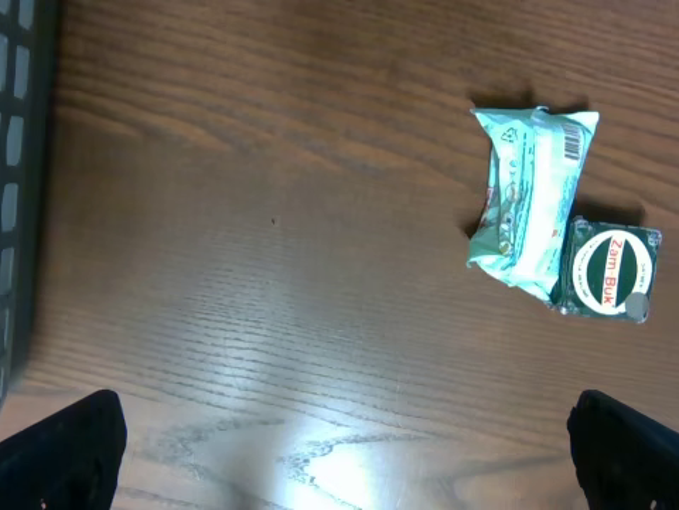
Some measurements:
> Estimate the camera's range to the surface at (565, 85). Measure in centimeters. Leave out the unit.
31
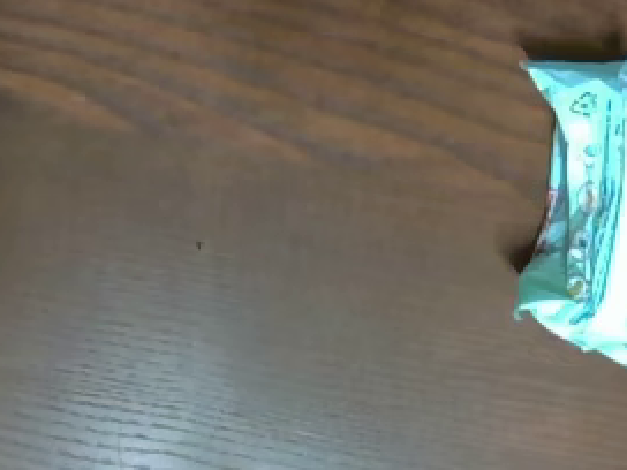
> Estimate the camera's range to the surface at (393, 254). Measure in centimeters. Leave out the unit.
32
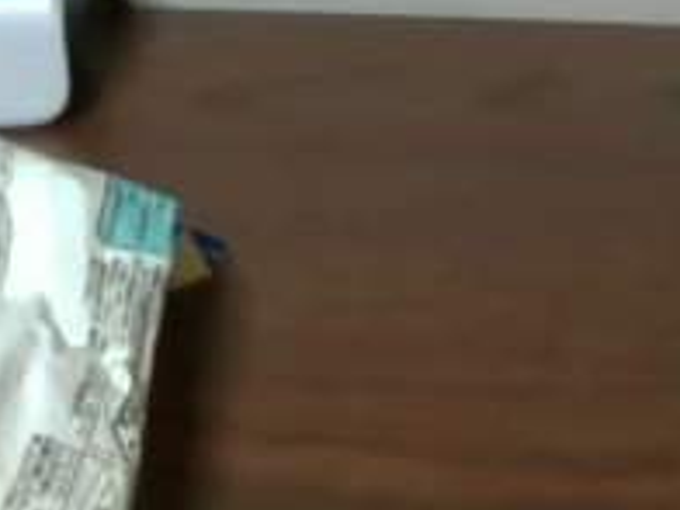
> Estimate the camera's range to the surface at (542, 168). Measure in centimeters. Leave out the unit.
47
